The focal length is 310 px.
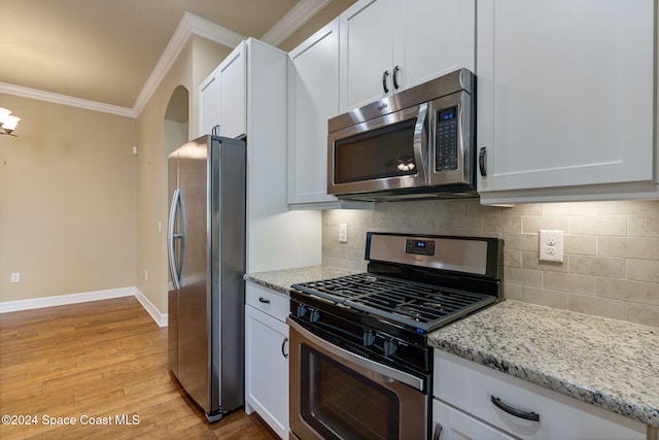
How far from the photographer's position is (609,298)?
1064mm

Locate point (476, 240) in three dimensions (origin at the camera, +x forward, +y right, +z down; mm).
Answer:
(1353, 645, 91)

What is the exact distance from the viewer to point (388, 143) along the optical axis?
53.6 inches

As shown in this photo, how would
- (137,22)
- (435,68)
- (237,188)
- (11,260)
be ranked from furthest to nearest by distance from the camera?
(11,260)
(137,22)
(237,188)
(435,68)

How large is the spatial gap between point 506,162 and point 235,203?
144 centimetres

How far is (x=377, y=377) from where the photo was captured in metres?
1.03

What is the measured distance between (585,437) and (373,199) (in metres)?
1.23

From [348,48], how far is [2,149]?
485 centimetres

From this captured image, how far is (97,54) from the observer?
3.15 m

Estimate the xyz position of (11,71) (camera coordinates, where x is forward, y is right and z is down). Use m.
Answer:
(3.51, -3.63, -1.69)

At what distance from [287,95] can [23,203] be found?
4.33 metres

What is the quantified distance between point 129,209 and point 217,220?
3938mm

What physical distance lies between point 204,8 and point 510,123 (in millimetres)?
2542

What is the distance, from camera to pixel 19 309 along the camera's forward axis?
159 inches

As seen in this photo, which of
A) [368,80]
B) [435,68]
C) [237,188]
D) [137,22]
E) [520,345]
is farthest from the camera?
[137,22]

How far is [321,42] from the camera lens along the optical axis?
5.75 feet

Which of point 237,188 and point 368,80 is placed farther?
point 237,188

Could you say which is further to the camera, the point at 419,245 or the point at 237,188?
the point at 237,188

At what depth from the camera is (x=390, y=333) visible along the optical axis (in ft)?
3.31

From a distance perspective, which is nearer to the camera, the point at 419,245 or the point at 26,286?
the point at 419,245

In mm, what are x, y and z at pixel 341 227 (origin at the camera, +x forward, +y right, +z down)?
(2072, 80, 49)

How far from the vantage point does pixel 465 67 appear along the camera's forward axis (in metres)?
1.13

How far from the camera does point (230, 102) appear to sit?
2.09 m
